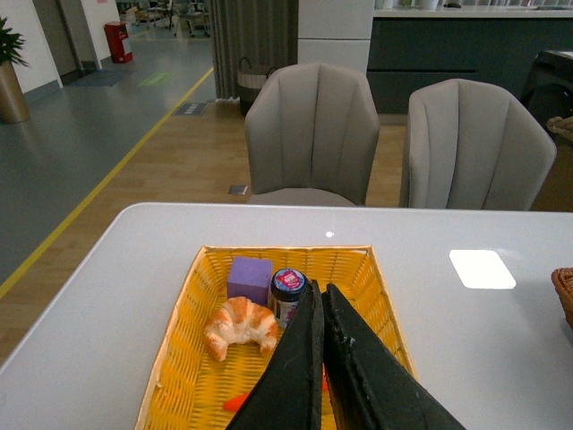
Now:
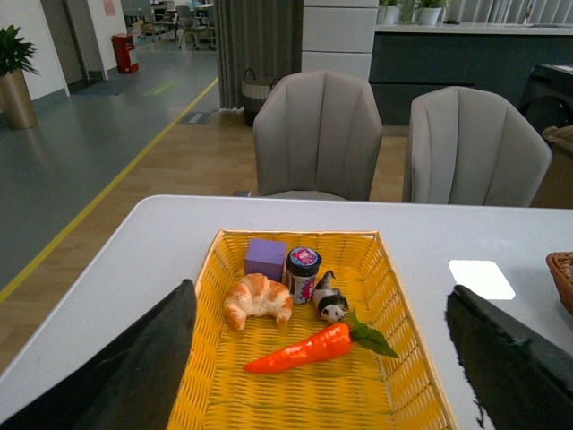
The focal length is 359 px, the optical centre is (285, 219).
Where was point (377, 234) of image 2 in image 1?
[370, 249]
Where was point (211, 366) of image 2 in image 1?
[188, 406]
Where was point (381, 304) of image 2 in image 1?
[373, 329]
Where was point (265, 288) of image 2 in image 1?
[248, 314]
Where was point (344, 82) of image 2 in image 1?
[338, 77]
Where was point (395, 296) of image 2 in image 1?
[387, 322]
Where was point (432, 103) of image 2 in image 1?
[432, 97]
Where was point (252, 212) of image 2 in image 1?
[240, 220]
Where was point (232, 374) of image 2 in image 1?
[211, 412]
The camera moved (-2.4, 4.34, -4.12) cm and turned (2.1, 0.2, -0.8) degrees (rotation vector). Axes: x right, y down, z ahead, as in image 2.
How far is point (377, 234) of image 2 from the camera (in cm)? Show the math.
Same point in image 1: (370, 249)
Lens distortion: small
Corrected for the turn = (370, 249) rotated by (-2.1, -0.2, 0.8) degrees = (368, 263)
Shift in y = 263 - 234 = 29 px
Pixels from centre = 263 - 219 = 44 px
Depth = (focal length × move down - pixels from centre × move ahead) / shift = (359 × 4.34 - 44 × (-4.12)) / 29 = (1558.06 - (-181.28)) / 29 = 1739.34 / 29 = 60.0 cm
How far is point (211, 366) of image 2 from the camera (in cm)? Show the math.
Same point in image 1: (188, 406)
Lens distortion: small
Corrected for the turn = (188, 406) rotated by (-2.1, -0.2, 0.8) degrees = (182, 422)
Shift in y = 422 - 366 = 56 px
Pixels from centre = 422 - 219 = 203 px
Depth = (focal length × move down - pixels from centre × move ahead) / shift = (359 × 4.34 - 203 × (-4.12)) / 56 = (1558.06 - (-836.36)) / 56 = 2394.42 / 56 = 42.8 cm
